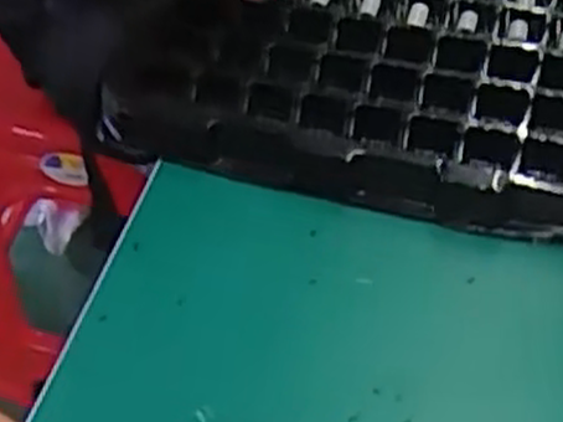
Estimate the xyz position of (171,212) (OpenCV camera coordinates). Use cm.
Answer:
(-6.1, 0.1, 55.2)

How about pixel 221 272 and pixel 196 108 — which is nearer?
pixel 221 272

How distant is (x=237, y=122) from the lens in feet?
1.855

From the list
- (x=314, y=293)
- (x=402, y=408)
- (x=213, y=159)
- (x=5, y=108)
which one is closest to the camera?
(x=402, y=408)

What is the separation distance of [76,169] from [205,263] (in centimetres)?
44.9

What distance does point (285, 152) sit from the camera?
0.546m

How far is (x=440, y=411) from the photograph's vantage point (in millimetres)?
467

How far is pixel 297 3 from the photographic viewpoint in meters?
0.620

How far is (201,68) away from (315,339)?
0.597 feet

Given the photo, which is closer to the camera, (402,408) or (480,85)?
(402,408)

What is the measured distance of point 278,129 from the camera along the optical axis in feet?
1.844

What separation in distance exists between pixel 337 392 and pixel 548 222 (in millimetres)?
150

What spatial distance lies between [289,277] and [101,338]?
0.102m

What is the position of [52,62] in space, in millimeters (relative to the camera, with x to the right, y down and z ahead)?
(-200, -131, 871)

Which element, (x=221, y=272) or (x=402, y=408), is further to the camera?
(x=221, y=272)

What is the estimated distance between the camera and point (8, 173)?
99.2cm

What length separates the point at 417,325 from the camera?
1.613ft

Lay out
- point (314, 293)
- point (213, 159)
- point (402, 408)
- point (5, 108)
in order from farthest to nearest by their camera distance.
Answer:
point (5, 108) > point (213, 159) > point (314, 293) > point (402, 408)

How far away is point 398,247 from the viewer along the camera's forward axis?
1.727 feet

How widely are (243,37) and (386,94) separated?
0.361ft

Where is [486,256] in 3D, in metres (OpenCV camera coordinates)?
(0.111, 0.024, 0.521)

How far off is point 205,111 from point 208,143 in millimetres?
23

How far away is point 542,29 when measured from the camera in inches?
23.72
